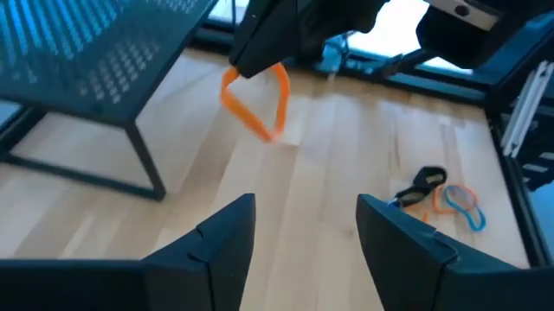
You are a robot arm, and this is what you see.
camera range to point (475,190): 42.1 cm
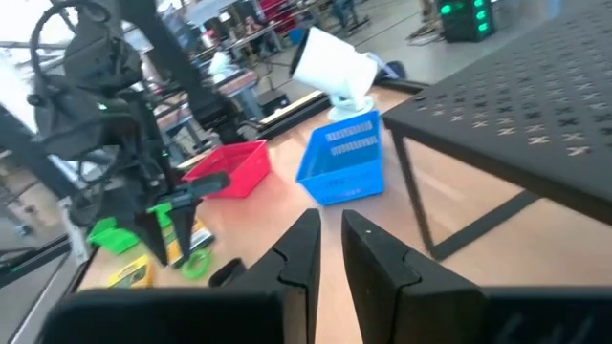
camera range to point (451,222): 31.5 cm
